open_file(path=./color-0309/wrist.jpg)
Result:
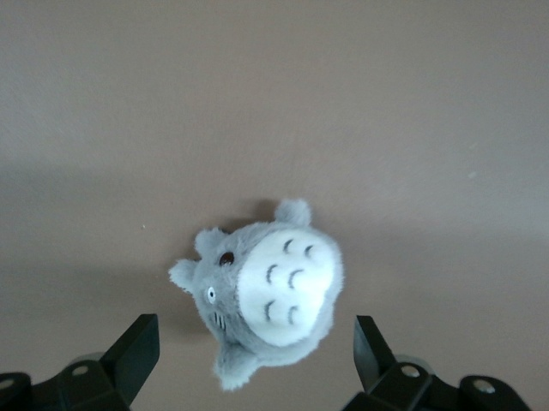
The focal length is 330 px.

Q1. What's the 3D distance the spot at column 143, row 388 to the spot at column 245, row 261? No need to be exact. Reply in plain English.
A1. The estimated distance from the spot at column 245, row 261 to the spot at column 143, row 388 is 0.13 m.

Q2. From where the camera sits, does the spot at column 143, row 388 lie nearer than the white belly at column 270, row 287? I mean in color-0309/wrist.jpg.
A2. no

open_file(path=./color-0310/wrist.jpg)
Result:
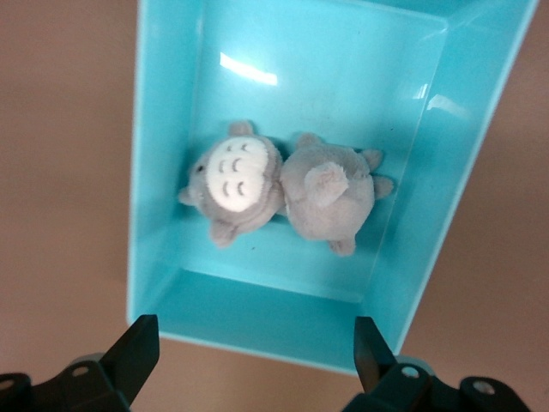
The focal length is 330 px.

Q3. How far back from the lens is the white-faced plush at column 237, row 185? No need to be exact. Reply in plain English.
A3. In camera coordinates, the white-faced plush at column 237, row 185 has a depth of 0.27 m.

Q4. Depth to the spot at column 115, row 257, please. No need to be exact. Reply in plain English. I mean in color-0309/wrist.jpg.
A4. The camera sees the spot at column 115, row 257 at a depth of 0.22 m.

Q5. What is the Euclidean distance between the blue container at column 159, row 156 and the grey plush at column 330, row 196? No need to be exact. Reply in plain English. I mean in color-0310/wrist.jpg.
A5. The distance from the blue container at column 159, row 156 to the grey plush at column 330, row 196 is 0.15 m.

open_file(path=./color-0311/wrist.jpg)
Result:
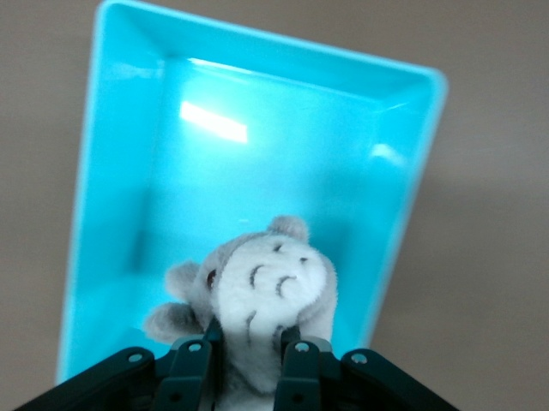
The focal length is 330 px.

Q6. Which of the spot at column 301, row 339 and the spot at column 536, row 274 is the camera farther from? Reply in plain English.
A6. Between the spot at column 301, row 339 and the spot at column 536, row 274, the one lying at greater depth is the spot at column 536, row 274.

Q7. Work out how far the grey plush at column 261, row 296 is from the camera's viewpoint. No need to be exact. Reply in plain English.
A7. The camera is separated from the grey plush at column 261, row 296 by 0.14 m.

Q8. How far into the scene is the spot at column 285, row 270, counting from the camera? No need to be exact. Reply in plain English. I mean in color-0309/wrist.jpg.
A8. The camera sees the spot at column 285, row 270 at a depth of 0.18 m.

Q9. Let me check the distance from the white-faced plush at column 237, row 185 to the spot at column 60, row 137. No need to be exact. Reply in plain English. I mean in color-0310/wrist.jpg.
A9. The white-faced plush at column 237, row 185 and the spot at column 60, row 137 sit about 0.22 m from each other.

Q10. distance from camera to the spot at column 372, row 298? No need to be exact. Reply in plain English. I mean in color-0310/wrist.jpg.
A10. The spot at column 372, row 298 appears at a camera distance of 0.36 m.

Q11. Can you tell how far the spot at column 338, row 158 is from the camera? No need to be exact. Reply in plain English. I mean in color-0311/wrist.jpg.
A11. The spot at column 338, row 158 sits 0.34 m from the camera.

